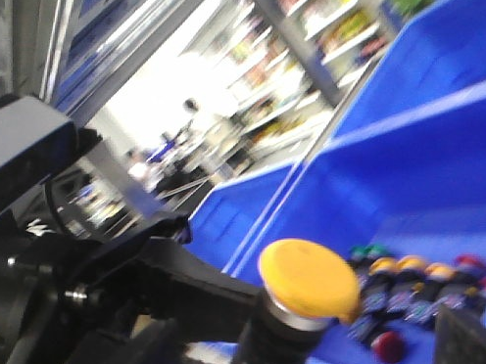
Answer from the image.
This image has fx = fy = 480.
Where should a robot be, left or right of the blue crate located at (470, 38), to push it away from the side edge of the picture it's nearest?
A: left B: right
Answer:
B
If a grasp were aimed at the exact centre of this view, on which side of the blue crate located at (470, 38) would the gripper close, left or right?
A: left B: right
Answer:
A
